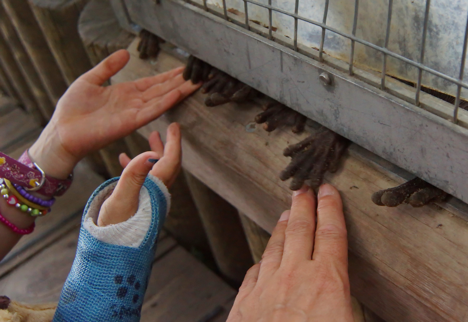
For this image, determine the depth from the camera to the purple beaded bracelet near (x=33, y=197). Approx. 71.1 cm.
